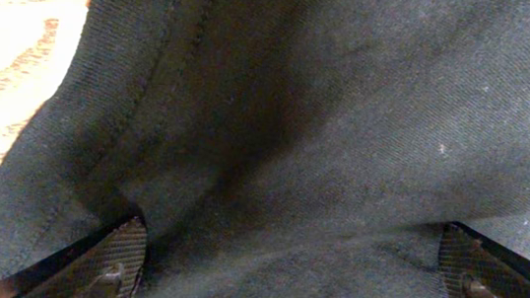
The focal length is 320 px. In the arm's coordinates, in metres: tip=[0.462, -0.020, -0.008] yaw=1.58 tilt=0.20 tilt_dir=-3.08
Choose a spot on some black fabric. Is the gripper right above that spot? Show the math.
Black fabric: at (325, 97)
Going straight down, the gripper lands at: (291, 232)
Error right in the image: about 0.008 m
Error up in the image: about 0.042 m
Image right, in the arm's axes = (cos(yaw), sin(yaw)) = (cos(1.58), sin(1.58)) = (-0.009, 1.000)
Image up, in the arm's axes = (-sin(yaw), cos(yaw)) = (-1.000, -0.009)
Move = error right * image right + error up * image up = 0.008 * (-0.009, 1.000) + 0.042 * (-1.000, -0.009) = (-0.042, 0.008) m
New position = tip + move = (0.462, -0.020) + (-0.042, 0.008) = (0.420, -0.012) m
Distance to move = sqrt((-0.042)^2 + 0.008^2) = 0.043 m
Lined up (within 0.02 m)? 0.043 >= 0.02, so no
